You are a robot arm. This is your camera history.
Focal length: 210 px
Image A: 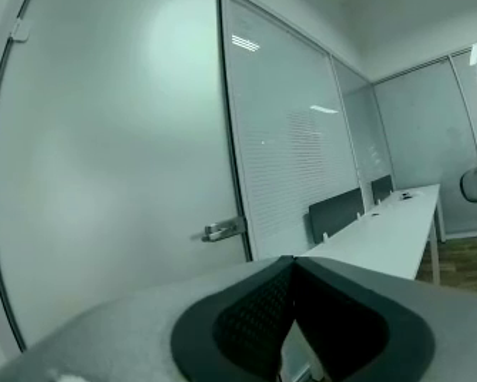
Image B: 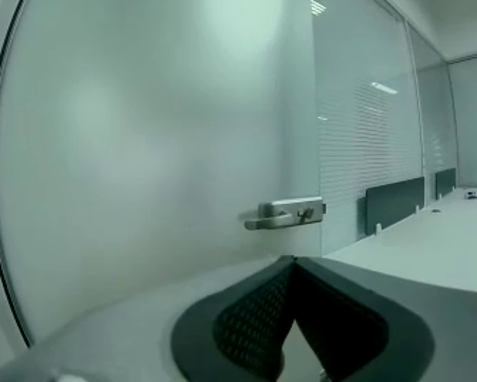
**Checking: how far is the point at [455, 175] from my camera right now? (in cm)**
153.9 cm

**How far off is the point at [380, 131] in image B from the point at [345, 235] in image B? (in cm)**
60.0 cm

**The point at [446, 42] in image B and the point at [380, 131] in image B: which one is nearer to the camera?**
The point at [380, 131] in image B

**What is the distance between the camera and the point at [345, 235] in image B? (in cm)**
89.0 cm

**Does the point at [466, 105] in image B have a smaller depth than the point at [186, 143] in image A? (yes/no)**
No

